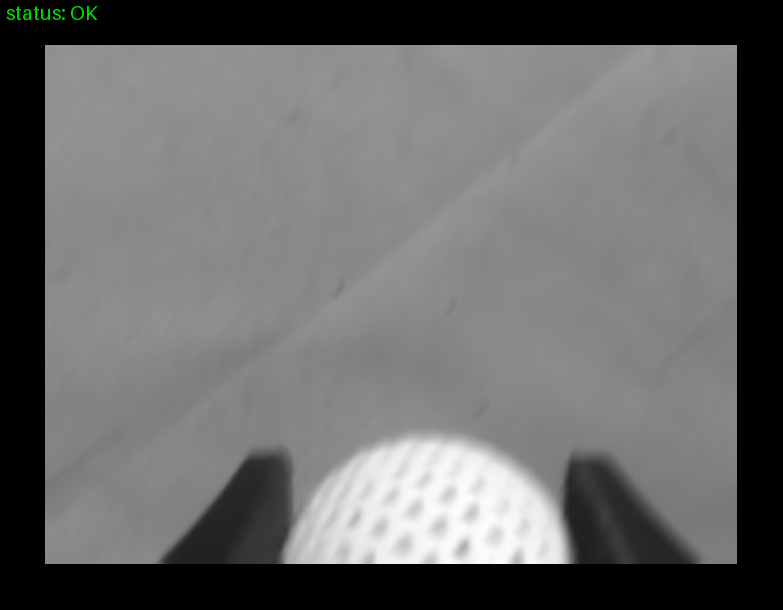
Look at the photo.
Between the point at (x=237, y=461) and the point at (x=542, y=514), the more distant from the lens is the point at (x=237, y=461).
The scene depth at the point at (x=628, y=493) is 4.1 inches.
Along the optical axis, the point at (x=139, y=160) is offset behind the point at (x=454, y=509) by 1.6 inches.
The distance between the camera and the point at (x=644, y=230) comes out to 6.0 inches.
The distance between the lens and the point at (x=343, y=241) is 5.6 inches.
